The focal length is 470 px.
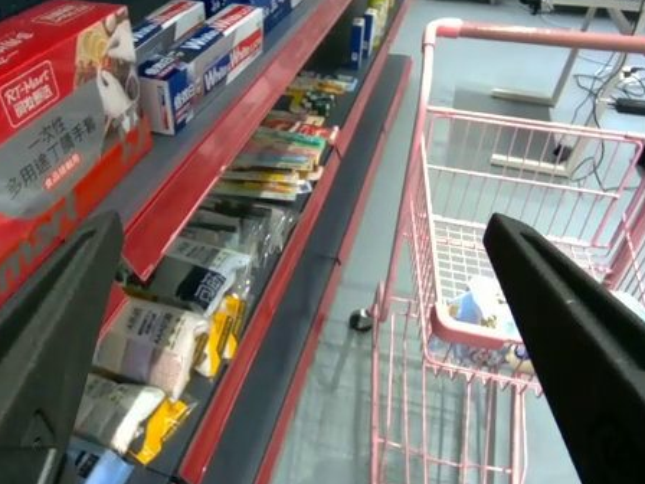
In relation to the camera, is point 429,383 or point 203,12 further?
point 429,383

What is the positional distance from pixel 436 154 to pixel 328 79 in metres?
0.76

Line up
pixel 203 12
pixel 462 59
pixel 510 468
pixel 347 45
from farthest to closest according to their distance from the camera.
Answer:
pixel 462 59
pixel 347 45
pixel 510 468
pixel 203 12

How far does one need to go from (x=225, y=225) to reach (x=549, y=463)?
972 mm

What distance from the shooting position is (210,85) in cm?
49.0

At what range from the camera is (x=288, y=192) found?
3.425 ft

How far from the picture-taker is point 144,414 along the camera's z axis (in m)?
0.63

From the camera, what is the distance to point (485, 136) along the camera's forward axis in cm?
224.3

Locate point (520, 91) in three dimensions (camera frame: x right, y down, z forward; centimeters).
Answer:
(99.0, -75.9, 253.4)

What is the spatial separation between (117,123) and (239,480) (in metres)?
0.84

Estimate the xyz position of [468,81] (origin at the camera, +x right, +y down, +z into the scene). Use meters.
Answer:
(0.767, -0.852, 2.640)

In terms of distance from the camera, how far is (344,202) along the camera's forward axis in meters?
1.64

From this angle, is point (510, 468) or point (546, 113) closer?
point (510, 468)

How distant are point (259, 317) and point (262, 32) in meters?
0.45

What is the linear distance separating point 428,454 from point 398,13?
1601mm

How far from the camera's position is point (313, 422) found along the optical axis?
3.909ft

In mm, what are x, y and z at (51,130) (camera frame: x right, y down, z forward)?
(-177, -73, 295)

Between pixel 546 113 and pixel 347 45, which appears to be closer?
pixel 347 45

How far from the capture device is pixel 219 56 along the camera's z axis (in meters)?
0.49

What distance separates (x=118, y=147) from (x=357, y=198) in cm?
133.4

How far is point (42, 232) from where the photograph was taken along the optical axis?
0.30m

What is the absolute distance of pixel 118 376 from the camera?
674 mm

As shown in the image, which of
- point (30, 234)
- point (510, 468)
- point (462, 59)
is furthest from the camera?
point (462, 59)
